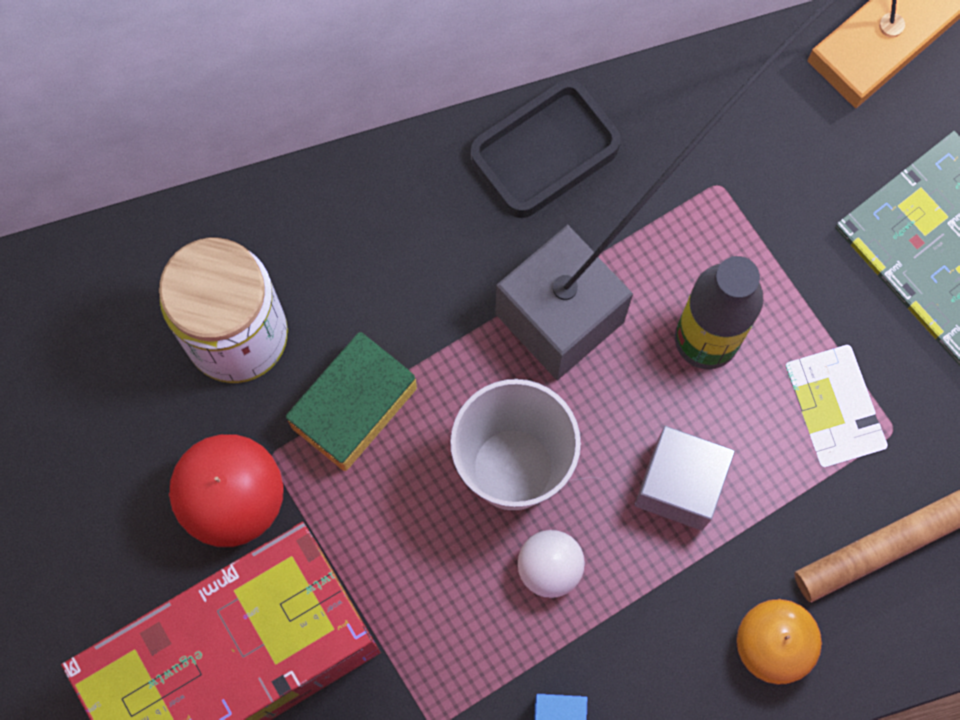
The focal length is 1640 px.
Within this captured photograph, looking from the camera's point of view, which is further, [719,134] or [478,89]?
[478,89]

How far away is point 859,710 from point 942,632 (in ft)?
0.285

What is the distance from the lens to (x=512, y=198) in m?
1.293

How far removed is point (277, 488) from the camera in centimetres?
120.2

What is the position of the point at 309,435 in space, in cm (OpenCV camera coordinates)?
(-12.8, 5.7, 122.6)

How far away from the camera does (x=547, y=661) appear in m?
1.220

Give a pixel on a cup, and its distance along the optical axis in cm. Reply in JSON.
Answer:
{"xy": [515, 443], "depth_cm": 125.8}

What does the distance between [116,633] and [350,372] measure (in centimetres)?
26.0

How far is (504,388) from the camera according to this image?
1178mm

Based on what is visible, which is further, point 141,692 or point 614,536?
point 614,536

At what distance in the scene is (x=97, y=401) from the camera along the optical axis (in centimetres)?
127.1

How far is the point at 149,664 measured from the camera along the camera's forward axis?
1122 mm

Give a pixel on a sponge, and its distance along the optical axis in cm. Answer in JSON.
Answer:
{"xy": [352, 401], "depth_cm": 123.2}

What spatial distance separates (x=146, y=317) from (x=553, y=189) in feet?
1.104

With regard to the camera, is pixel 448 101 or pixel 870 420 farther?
pixel 448 101

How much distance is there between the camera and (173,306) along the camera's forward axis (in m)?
1.156

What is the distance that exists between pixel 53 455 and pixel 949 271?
0.713m

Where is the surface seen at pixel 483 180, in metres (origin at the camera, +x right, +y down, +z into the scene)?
(0.003, -0.144, 1.317)

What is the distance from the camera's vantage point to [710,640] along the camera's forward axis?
1.224 metres
